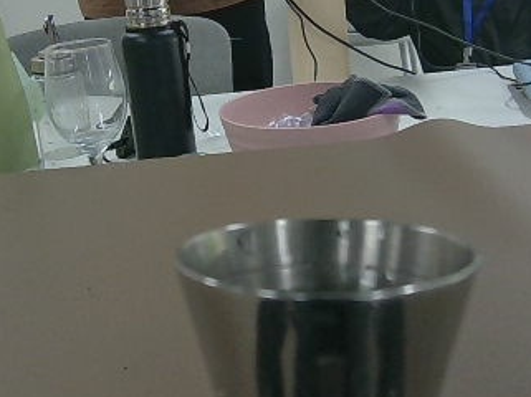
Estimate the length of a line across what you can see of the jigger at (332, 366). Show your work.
Actual span ~ 4.9 cm
Edge pixels: (207, 366), (445, 366)
Span in the image = 445 - 207 = 238 px
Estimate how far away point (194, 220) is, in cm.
51.6
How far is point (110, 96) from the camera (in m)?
0.739
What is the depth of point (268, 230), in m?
0.189
